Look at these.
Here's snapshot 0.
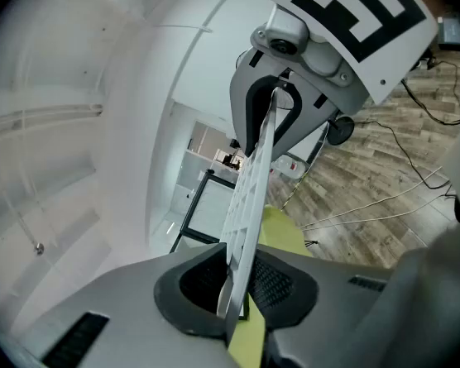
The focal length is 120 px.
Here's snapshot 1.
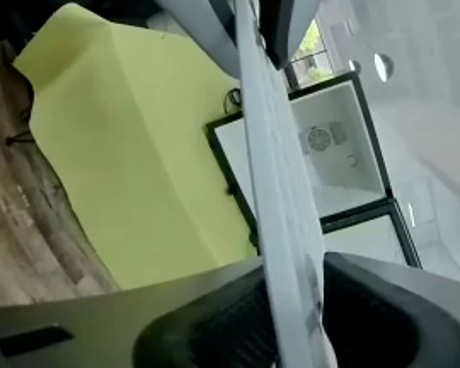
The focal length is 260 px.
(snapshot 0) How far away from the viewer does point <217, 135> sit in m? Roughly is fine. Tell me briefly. Point <217, 135> has a depth from the camera of 3.7 metres.
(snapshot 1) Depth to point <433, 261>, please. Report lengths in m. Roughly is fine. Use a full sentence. From where the picture was taken, point <433, 261> is about 3.4 metres away.
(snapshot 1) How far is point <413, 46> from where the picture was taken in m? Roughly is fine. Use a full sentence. The estimated depth of point <413, 46> from the camera is 2.6 metres.
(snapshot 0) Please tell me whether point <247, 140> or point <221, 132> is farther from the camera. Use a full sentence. Comparing point <247, 140> with point <221, 132>, the object at greater depth is point <221, 132>.
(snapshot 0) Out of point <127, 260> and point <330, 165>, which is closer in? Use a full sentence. Between point <127, 260> and point <330, 165>, the one more in the foreground is point <330, 165>.
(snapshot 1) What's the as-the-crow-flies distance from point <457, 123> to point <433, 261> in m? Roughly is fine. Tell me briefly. Between point <457, 123> and point <433, 261>, the distance is 2.4 metres.
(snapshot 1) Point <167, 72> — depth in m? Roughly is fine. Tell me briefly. The distance between the lens and point <167, 72> is 0.7 metres.
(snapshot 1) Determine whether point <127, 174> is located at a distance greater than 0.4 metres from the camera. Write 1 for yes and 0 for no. 1
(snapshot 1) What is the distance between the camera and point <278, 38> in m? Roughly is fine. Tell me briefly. The depth at point <278, 38> is 0.1 metres.
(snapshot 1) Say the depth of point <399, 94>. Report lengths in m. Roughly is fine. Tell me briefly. Point <399, 94> sits 3.1 metres from the camera.
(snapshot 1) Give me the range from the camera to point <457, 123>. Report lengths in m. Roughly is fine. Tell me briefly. The camera sees point <457, 123> at a depth of 2.6 metres.
